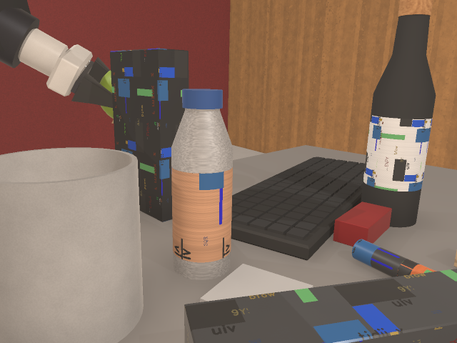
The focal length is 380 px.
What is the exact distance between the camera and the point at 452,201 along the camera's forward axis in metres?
0.493

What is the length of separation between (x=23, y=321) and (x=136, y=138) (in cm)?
24.6

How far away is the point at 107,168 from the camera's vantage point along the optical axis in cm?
26.3

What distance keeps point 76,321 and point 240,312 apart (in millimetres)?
89

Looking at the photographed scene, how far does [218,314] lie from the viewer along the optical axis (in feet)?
0.614

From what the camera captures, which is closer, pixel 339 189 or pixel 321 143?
pixel 339 189

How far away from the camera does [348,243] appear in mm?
355

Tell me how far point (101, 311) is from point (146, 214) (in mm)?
217

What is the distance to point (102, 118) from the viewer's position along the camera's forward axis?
11.726 ft

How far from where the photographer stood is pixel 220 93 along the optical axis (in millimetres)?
271

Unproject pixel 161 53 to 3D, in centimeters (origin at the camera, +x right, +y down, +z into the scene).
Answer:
(-6.5, -11.2, 36.0)

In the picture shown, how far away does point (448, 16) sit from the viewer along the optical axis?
2425 mm

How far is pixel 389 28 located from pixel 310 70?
77.5 centimetres

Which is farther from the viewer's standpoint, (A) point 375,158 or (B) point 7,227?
(A) point 375,158

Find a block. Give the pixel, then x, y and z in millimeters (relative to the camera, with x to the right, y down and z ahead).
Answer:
(362, 224), at (124, 49, 350)

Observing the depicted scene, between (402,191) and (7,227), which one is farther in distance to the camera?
(402,191)

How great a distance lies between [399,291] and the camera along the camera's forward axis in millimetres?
211

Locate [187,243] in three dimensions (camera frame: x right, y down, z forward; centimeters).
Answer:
(-3.1, 5.4, 28.5)
